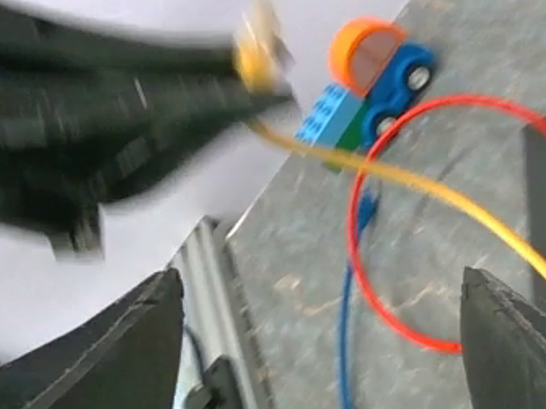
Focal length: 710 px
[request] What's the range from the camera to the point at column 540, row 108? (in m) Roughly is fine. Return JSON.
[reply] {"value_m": 0.47}
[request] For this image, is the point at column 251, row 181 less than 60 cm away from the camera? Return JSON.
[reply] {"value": false}
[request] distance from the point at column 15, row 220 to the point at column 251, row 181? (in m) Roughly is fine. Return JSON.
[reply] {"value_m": 0.57}
